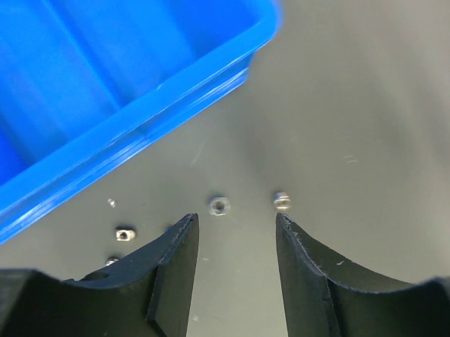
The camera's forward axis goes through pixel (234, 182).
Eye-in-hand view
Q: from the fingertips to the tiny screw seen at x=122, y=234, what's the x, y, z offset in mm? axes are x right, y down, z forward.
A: -83, 19, 67
